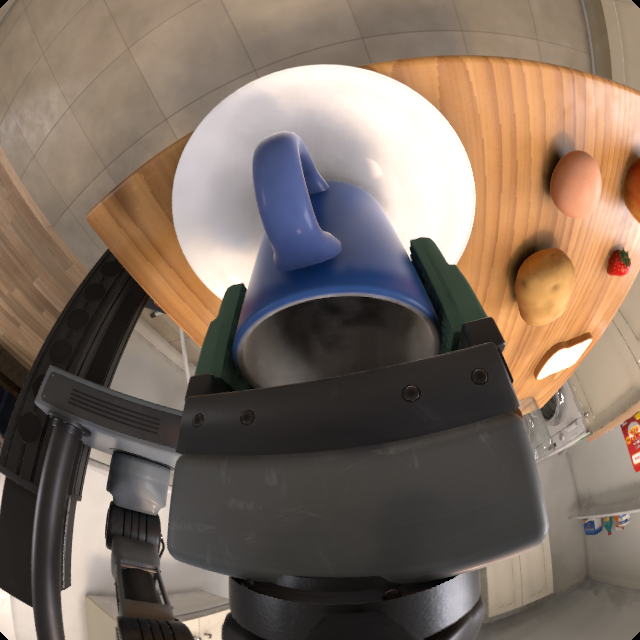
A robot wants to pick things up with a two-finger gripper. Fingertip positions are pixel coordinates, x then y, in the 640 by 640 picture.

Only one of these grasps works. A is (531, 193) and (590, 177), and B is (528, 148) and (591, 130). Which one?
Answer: A

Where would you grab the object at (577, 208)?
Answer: [[531, 165], [593, 151]]

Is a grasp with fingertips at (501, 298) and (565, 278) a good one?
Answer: Yes

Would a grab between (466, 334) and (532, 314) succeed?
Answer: No

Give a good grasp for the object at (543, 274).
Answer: [[518, 316], [571, 250]]

